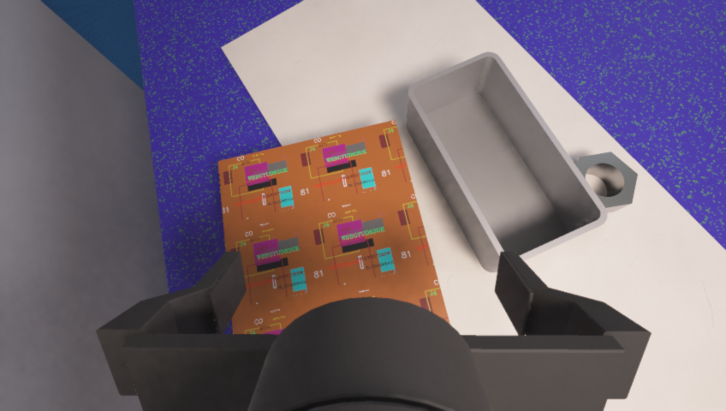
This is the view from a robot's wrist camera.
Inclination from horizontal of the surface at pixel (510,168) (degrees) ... 0
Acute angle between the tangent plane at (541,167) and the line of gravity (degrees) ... 0
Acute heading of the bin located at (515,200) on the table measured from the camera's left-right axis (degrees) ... 66
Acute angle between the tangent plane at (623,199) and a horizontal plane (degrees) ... 0
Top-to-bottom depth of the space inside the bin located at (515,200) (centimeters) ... 4
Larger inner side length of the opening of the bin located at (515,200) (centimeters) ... 13
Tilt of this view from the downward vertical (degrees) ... 18
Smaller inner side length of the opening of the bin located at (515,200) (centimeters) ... 6
